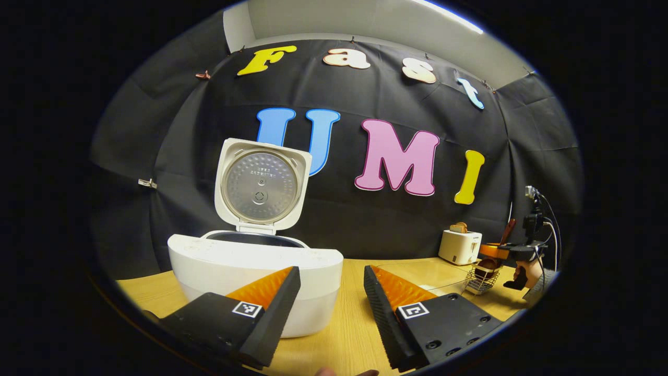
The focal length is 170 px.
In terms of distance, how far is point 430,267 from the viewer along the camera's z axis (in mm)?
554

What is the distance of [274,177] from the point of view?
39.6cm

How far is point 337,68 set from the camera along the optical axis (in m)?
0.55

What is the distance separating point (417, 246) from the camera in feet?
2.16

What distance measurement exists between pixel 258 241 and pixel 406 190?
552mm

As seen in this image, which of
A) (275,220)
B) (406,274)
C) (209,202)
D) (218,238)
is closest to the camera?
(218,238)

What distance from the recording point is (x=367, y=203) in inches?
24.44

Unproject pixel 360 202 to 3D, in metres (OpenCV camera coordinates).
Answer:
(0.100, 0.041, 0.619)

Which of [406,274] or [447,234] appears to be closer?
[406,274]

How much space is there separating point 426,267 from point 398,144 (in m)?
0.58

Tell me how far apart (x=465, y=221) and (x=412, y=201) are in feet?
1.19

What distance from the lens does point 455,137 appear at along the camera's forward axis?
1.865 ft

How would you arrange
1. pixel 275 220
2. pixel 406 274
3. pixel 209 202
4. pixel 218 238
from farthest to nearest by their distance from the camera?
pixel 209 202 > pixel 406 274 > pixel 275 220 > pixel 218 238

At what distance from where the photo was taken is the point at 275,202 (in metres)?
0.41

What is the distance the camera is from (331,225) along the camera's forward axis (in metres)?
0.63

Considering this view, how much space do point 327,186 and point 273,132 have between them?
31.5 cm

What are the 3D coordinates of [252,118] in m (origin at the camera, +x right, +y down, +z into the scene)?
(-0.333, -0.349, 0.563)

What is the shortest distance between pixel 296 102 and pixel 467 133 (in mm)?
770

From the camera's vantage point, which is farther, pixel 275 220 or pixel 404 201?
pixel 404 201

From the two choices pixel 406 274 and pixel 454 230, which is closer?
pixel 406 274

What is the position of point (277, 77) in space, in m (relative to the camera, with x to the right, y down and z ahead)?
(-0.257, -0.597, 0.549)

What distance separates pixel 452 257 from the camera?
0.56 metres

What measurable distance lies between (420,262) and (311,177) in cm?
63.6
